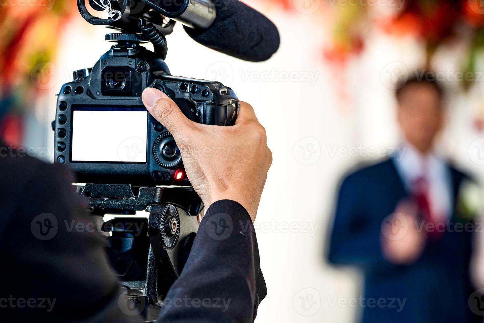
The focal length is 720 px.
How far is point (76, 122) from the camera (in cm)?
58.7
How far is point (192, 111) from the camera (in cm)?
57.7
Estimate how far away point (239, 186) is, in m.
0.55
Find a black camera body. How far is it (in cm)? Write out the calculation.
Pixel: (124, 121)
Edge pixels: (55, 140), (230, 89)
Apparent size = sqrt((230 - 55)^2 + (140 - 89)^2) = 182 px
Physical size: about 14.8 cm
Distance from the camera = focal length * physical size / apparent size = 720 * 14.8 / 182 = 58.5 cm
